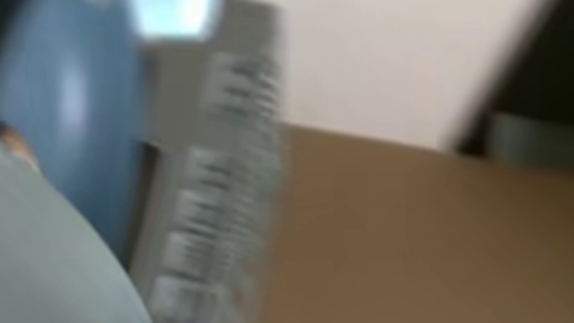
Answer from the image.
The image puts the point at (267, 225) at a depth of one hundred fifteen centimetres.
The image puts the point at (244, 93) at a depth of sixty-four centimetres.
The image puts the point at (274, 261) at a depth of one hundred seventeen centimetres.
